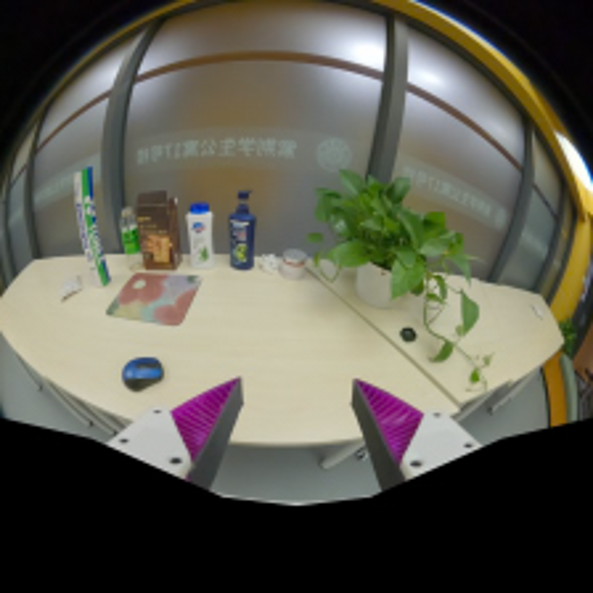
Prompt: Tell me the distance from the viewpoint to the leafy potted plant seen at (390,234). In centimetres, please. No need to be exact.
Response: I'd estimate 50 centimetres.

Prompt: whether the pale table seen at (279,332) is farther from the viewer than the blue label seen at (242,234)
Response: no

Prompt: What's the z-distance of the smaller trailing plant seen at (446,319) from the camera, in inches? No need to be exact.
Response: Estimated at 25 inches.

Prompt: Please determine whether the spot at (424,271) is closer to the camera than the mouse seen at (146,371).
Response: no

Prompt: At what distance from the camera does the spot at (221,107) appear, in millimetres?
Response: Roughly 531 millimetres from the viewpoint.

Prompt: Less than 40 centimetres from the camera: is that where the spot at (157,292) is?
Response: no

